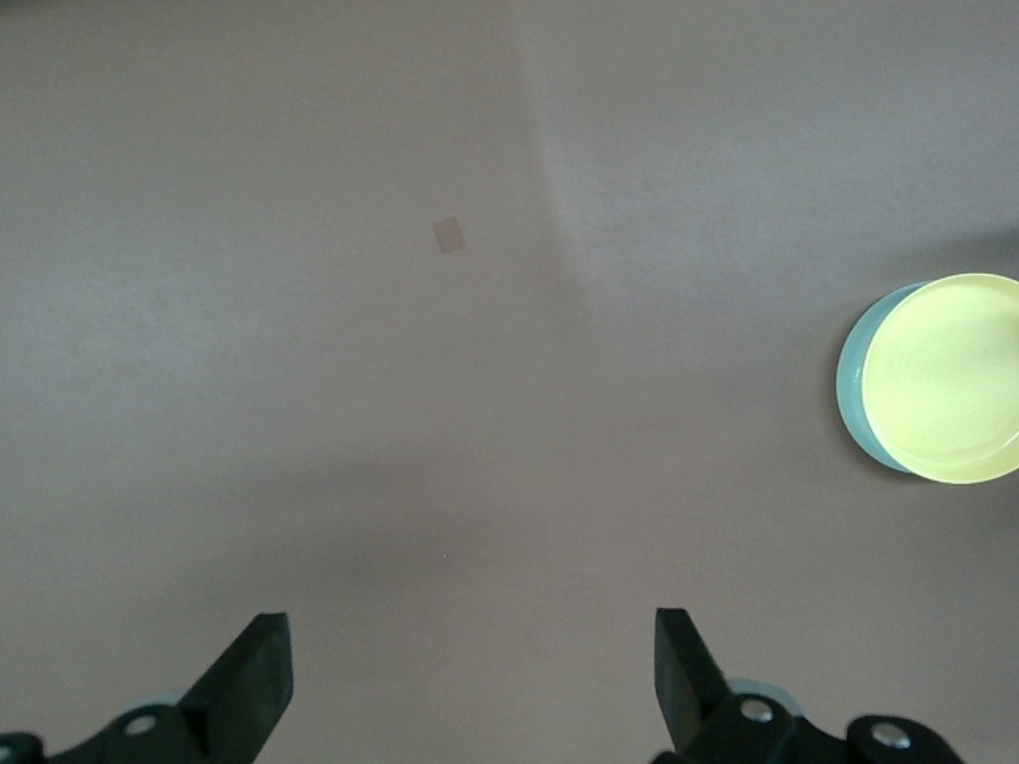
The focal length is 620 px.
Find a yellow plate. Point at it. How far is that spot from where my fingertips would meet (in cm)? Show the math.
Where the fingertips would meet: at (475, 622), depth ≈ 16.4 cm
Yellow plate: at (943, 354), depth ≈ 54.8 cm
Ahead = object depth - fingertip depth = 54.8 - 16.4 = 38.4 cm
Right of the fingertips ≈ 39.5 cm
Down from the fingertips ≈ -9.3 cm
Distance = √(ahead² + right² + down²) = √(38.4² + 39.5² + (-9.3)²) = 55.9 cm
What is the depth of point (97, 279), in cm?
57.8
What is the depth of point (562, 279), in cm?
56.6
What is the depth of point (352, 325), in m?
0.576
